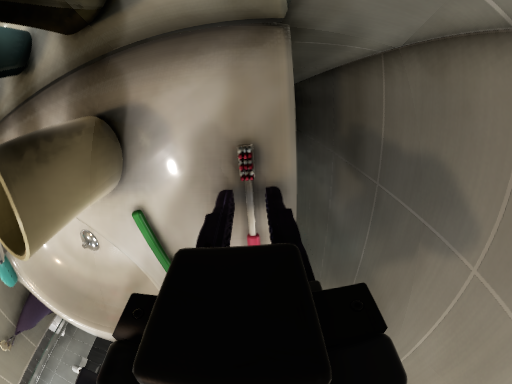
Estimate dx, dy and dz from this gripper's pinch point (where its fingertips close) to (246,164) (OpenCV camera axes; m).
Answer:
(-0.002, -0.025, -0.011)

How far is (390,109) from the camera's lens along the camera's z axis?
0.226 m

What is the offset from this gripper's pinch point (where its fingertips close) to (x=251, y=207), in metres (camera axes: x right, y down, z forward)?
(0.001, 0.009, 0.010)

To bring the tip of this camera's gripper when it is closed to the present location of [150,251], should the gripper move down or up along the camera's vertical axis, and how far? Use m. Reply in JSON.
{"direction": "down", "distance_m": 0.061}

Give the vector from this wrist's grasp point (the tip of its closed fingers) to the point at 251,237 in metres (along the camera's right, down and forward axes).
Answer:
(0.001, 0.037, 0.021)

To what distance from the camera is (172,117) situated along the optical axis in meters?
0.153

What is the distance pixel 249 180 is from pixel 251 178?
0.45 inches

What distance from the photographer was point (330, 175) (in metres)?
0.504

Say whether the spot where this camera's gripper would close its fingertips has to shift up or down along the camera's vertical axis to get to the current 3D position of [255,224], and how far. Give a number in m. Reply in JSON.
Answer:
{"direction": "down", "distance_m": 0.025}

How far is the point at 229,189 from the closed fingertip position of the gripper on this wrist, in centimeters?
2.2

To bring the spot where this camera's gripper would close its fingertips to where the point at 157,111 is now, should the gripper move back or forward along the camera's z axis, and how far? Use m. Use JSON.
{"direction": "back", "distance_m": 0.018}

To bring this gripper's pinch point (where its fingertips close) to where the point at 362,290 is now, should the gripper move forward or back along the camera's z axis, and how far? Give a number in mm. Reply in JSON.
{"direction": "back", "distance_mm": 112}

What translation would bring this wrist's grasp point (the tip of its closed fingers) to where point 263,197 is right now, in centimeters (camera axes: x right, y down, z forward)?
(1.1, 0.0, 1.4)

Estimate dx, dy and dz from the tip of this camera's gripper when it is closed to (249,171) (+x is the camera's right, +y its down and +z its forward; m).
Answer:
(0.000, -0.020, -0.011)

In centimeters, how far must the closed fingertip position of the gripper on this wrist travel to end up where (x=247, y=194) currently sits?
0.6

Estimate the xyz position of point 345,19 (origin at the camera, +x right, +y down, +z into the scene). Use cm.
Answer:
(7.6, -14.7, 12.7)

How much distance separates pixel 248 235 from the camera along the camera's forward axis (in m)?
0.192

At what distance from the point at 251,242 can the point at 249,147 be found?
8.8 centimetres

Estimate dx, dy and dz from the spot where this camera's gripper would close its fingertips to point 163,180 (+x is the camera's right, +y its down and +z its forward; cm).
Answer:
(-7.7, -1.5, 0.6)
